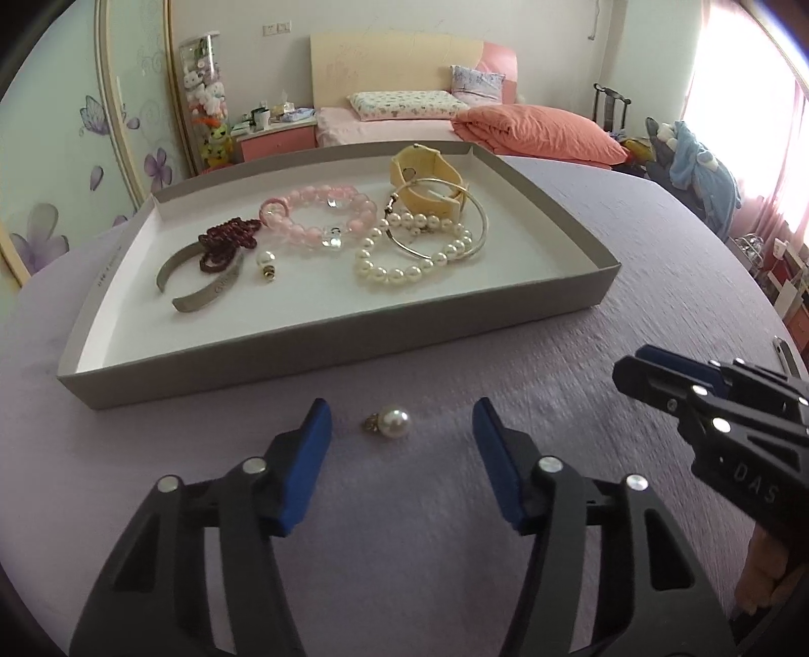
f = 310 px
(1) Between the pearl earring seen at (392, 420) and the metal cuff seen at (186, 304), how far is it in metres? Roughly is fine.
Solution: Measured in 3D, the distance from the metal cuff seen at (186, 304) to the pearl earring seen at (392, 420) is 0.14 meters.
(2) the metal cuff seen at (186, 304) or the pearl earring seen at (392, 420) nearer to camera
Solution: Comparing how far the metal cuff seen at (186, 304) and the pearl earring seen at (392, 420) are from the camera, the nearer is the pearl earring.
